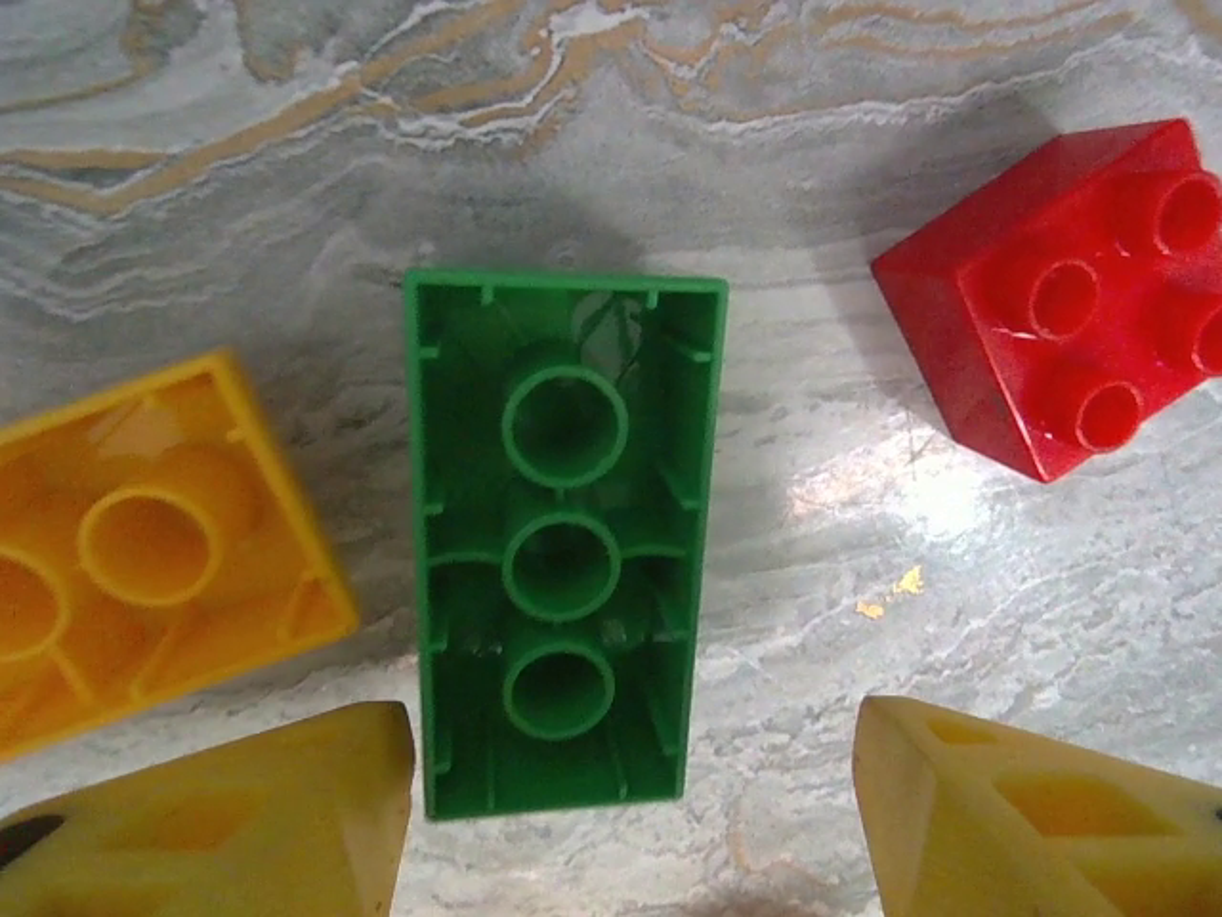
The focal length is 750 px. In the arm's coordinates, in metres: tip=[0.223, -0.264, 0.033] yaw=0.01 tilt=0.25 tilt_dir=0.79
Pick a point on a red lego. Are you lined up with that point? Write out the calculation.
Red lego: pixel (1054, 304)
Spot straight below the gripper: (630, 739)
Gap right in the image: about 0.051 m
Gap up in the image: about 0.052 m
Image right, in the arm's axes = (cos(yaw), sin(yaw)) = (cos(0.01), sin(0.01)) = (1.000, 0.010)
Image up, in the arm's axes = (-sin(yaw), cos(yaw)) = (-0.010, 1.000)
Move = gap right * image right + gap up * image up = 0.051 * (1.000, 0.010) + 0.052 * (-0.010, 1.000) = (0.050, 0.053) m
New position = tip + move = (0.223, -0.264) + (0.050, 0.053) = (0.273, -0.211) m
Length of the move = sqrt(0.050^2 + 0.053^2) = 0.073 m
Lined up (within 0.02 m)? 0.073 >= 0.02, so no
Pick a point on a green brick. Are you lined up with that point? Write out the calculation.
Green brick: pixel (566, 390)
Spot straight below the gripper: (630, 739)
Gap right in the image: about -0.006 m
Gap up in the image: about 0.042 m
Image right, in the arm's axes = (cos(yaw), sin(yaw)) = (cos(0.01), sin(0.01)) = (1.000, 0.010)
Image up, in the arm's axes = (-sin(yaw), cos(yaw)) = (-0.010, 1.000)
Move = gap right * image right + gap up * image up = -0.006 * (1.000, 0.010) + 0.042 * (-0.010, 1.000) = (-0.006, 0.042) m
New position = tip + move = (0.223, -0.264) + (-0.006, 0.042) = (0.217, -0.222) m
Length of the move = sqrt((-0.006)^2 + 0.042^2) = 0.042 m
Lined up (within 0.02 m)? 0.042 >= 0.02, so no
